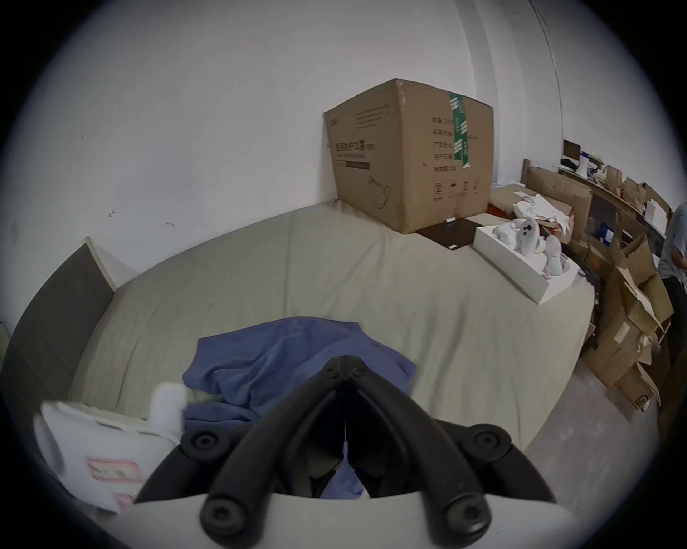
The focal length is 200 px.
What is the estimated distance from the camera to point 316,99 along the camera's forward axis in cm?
76.6

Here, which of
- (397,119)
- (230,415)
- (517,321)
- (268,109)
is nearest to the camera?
(230,415)

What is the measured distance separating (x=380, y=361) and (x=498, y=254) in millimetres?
437

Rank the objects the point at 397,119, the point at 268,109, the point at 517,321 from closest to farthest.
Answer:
the point at 517,321, the point at 397,119, the point at 268,109

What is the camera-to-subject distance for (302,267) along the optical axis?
553 mm

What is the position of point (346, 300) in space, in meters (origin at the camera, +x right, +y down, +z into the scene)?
(0.006, 0.054, 0.428)

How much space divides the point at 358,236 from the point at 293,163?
0.59 m

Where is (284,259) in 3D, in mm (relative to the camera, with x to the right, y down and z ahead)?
(-181, -48, 606)

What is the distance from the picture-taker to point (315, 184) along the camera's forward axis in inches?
40.15

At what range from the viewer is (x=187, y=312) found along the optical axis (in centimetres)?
45.3

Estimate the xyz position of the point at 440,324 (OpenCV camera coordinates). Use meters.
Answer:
(0.179, 0.092, 0.343)

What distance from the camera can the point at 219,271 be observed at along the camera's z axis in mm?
608

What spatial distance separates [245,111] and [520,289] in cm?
123.4

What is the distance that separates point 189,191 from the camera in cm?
75.3

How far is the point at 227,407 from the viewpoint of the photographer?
227 mm

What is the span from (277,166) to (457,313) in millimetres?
985

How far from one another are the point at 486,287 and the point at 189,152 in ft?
4.08

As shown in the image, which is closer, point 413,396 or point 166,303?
point 413,396

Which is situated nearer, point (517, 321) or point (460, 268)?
point (517, 321)

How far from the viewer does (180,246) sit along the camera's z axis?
0.85m

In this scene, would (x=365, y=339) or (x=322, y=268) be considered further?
(x=322, y=268)

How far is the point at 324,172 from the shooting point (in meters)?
1.00

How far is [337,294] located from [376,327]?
0.12m
